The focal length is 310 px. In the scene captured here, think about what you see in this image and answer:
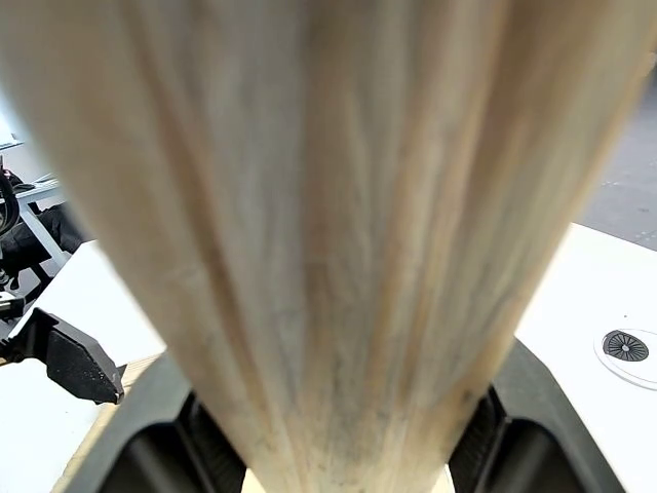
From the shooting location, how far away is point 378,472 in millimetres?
65

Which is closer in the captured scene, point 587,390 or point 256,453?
point 256,453

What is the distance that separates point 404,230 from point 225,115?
3.3cm

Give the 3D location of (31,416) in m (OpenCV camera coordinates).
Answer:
(-0.278, 0.139, 0.277)

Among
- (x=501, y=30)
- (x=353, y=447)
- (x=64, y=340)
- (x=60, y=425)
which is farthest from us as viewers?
(x=60, y=425)

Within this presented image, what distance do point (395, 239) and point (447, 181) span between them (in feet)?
0.041

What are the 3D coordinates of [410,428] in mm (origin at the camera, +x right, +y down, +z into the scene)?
(14, 33, 62)

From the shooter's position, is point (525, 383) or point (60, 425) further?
point (60, 425)

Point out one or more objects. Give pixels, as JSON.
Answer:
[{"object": "leg", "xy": [308, 205]}]

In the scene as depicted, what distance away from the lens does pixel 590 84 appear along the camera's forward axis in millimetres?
42

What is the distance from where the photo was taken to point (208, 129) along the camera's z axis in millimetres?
48

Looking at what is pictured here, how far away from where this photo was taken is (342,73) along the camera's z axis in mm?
45

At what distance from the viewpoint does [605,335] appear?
0.663 feet

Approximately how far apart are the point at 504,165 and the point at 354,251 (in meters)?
0.026

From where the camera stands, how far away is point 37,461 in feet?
0.768

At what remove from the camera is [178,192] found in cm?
5.0

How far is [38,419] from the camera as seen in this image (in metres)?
0.272

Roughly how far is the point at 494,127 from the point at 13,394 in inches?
18.19
